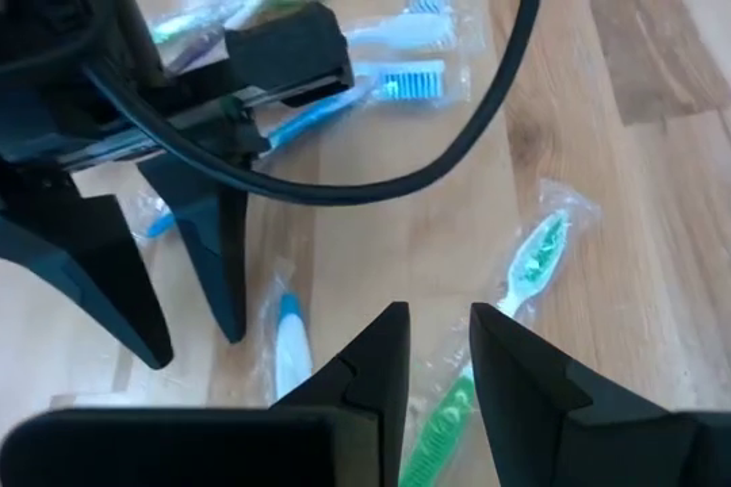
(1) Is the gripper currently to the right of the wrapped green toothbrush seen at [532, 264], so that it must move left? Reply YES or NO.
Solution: NO
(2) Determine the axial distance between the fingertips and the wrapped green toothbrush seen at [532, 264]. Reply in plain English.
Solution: The forward offset of the wrapped green toothbrush seen at [532, 264] from the gripper's fingertips along the gripper's pointing direction is 4.5 cm.
